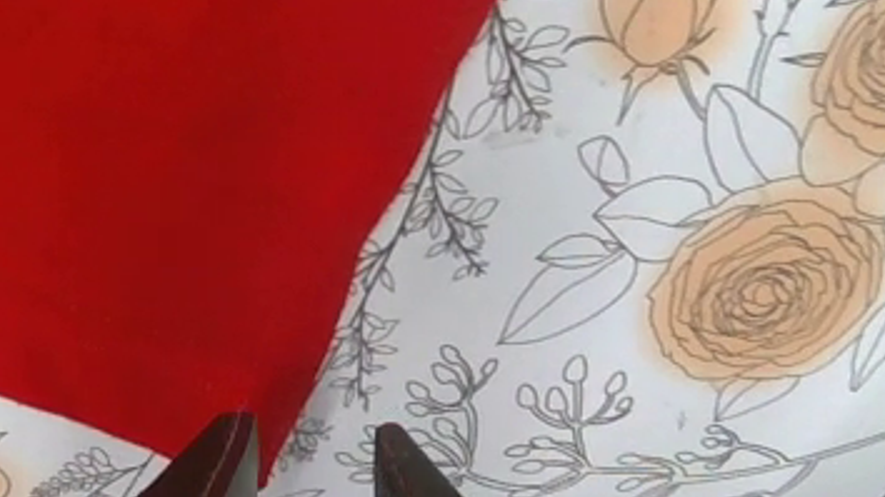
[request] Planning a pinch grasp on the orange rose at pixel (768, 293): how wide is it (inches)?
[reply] Approx. 1.5 inches
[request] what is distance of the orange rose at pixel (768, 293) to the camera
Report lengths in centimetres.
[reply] Approx. 16.3 centimetres
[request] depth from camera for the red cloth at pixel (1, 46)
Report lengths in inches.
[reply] Approx. 5.2 inches
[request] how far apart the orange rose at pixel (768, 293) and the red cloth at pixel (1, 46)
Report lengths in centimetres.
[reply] Approx. 12.6 centimetres
